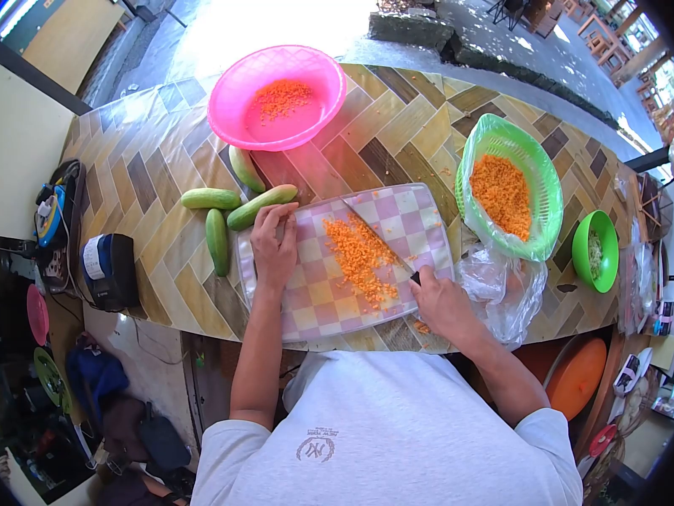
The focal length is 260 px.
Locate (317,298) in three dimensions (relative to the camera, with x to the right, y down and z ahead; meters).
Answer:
(-0.031, 0.076, 0.423)

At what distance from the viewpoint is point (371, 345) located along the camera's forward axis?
0.429 metres

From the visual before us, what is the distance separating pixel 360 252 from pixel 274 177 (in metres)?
0.205

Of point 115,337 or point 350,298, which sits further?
point 115,337

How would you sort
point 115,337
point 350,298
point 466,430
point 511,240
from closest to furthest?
1. point 466,430
2. point 511,240
3. point 350,298
4. point 115,337

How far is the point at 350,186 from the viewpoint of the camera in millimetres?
451

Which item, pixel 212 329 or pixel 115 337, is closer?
pixel 212 329

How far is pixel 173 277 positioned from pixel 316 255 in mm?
290

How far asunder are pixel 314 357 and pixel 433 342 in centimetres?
21.8

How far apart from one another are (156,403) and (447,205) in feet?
3.304

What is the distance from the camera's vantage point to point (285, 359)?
51.2 centimetres

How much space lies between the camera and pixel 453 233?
0.450 metres

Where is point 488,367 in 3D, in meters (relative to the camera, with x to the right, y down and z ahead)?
(0.216, 0.163, 0.296)

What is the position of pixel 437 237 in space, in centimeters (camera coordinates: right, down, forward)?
(17.6, -2.6, 42.8)

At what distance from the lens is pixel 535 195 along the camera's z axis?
38.9 cm

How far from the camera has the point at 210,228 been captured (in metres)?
0.407

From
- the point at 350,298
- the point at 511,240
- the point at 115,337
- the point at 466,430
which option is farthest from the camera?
the point at 115,337

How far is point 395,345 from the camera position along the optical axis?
1.415 ft

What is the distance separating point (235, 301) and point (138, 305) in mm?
244

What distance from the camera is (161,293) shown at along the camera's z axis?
432mm

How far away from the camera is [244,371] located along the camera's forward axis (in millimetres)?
363

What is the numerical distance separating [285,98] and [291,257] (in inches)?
13.28
